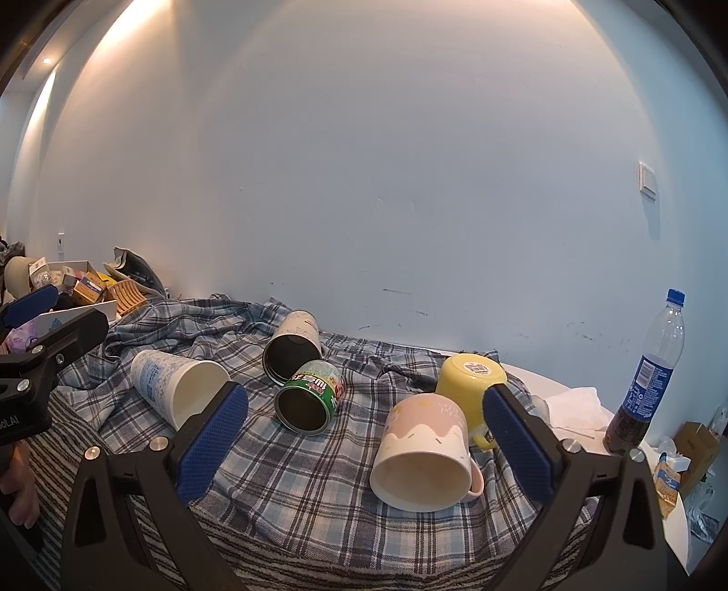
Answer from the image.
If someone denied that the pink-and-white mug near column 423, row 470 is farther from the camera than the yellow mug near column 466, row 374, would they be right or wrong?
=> Right
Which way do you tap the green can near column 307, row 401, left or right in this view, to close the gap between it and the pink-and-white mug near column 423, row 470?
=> Right
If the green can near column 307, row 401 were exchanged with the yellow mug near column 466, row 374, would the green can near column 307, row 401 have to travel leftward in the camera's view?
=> No
